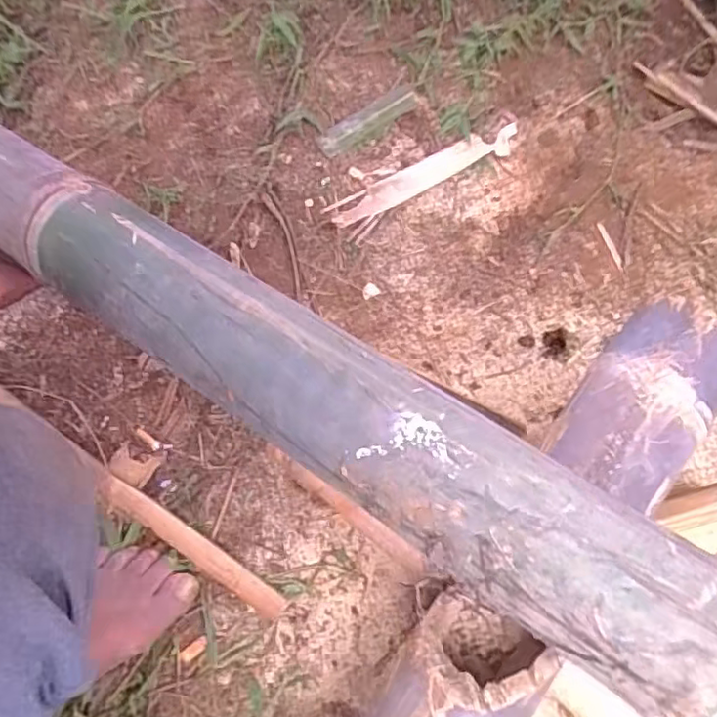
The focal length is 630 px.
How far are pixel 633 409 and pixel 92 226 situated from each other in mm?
411

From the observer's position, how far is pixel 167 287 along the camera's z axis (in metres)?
0.41

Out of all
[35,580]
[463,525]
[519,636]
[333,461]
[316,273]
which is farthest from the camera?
[316,273]

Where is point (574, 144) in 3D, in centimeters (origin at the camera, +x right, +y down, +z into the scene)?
(26.9, -26.7, 78.2)

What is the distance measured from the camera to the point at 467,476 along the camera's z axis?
12.90 inches

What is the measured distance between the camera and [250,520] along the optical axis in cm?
62.4

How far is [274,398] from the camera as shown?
370 mm

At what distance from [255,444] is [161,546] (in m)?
0.13

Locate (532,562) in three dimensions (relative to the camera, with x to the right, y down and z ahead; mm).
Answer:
(86, 100, 310)

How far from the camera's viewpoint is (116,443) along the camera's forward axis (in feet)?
2.17

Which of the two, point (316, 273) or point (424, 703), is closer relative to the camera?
point (424, 703)

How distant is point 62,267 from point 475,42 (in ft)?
2.12

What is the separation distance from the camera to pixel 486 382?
0.67 meters

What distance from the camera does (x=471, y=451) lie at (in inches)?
13.15

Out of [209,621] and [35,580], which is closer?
[35,580]

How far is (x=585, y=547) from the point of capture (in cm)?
30.6

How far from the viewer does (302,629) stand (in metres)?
0.58

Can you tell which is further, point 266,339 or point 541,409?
point 541,409

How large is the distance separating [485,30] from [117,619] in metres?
0.83

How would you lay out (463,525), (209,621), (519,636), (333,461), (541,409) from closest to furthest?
1. (463,525)
2. (333,461)
3. (519,636)
4. (209,621)
5. (541,409)

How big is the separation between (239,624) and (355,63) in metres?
0.69

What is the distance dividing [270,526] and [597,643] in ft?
1.23

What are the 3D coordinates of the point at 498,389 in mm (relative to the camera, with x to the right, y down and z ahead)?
(148, 33, 665)
